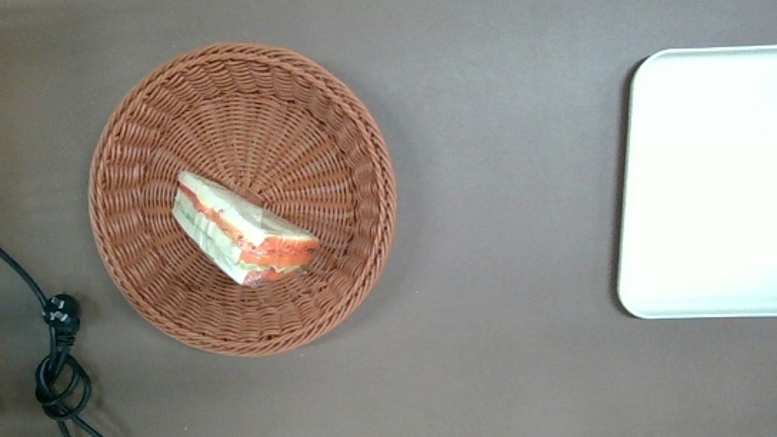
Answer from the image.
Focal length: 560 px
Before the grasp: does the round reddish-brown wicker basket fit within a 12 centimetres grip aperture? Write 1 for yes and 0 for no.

0

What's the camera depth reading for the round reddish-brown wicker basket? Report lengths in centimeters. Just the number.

54.7

